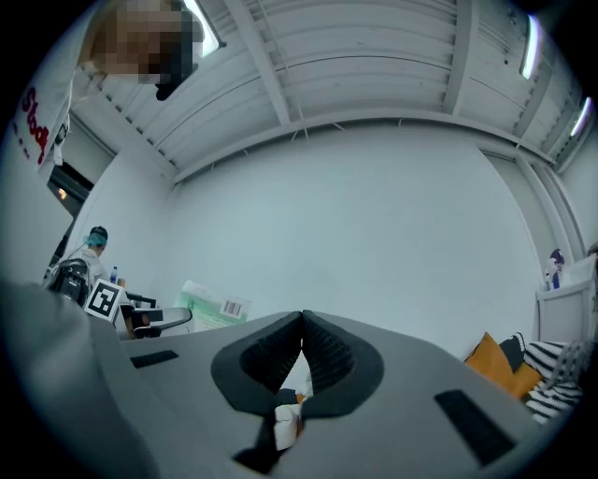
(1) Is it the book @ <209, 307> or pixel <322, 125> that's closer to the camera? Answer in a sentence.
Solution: Between the book @ <209, 307> and pixel <322, 125>, the lens is nearest to the book @ <209, 307>.
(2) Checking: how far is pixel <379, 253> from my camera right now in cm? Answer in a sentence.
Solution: From where the picture was taken, pixel <379, 253> is about 71.8 cm away.
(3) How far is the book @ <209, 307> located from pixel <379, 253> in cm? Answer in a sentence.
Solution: In the real scene, the book @ <209, 307> and pixel <379, 253> are separated by 78.2 cm, point to point.
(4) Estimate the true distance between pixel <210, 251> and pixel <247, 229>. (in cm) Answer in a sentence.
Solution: Measured in 3D, the distance from pixel <210, 251> to pixel <247, 229> is 37.8 cm.
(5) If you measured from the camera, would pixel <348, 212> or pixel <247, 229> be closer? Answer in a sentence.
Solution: Between pixel <348, 212> and pixel <247, 229>, the one more in the foreground is pixel <348, 212>.
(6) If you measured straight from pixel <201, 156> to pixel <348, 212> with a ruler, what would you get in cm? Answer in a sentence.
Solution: A straight line from pixel <201, 156> to pixel <348, 212> would be 203.2 cm long.
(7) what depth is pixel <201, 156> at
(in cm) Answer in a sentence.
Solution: Pixel <201, 156> sits 151.9 cm from the camera.
